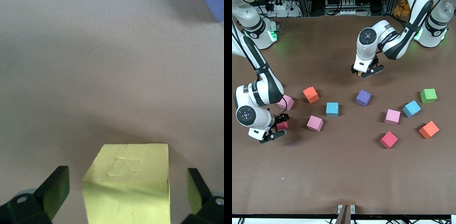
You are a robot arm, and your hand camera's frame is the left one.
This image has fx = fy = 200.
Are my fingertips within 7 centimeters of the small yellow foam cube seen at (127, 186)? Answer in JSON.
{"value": true}
